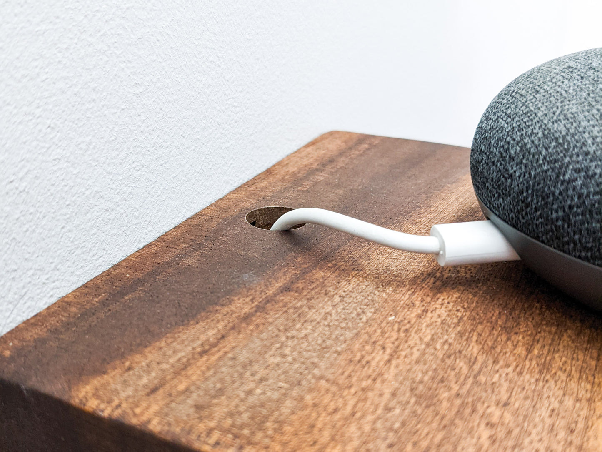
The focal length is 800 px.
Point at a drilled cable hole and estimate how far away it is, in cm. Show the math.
Position in the image: (267, 217)
Edges: (245, 217), (304, 223)
Apparent size = √((304 − 245)² + (223 − 217)²) = 59 px
Physical size ≈ 1.3 cm
Depth = focal length × physical size ÷ apparent size = 800 × 1.3 ÷ 59 = 17.6 cm
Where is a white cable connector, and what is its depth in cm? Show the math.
Position in the image: (436, 243)
Edges: (279, 218), (516, 252)
Apparent size = √((516 − 279)² + (252 − 218)²) = 239 px
Physical size ≈ 4.2 cm
Depth = focal length × physical size ÷ apparent size = 800 × 4.2 ÷ 239 = 14.1 cm
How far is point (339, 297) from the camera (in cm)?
13.7
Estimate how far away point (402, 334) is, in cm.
12.8
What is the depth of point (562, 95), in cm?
12.6
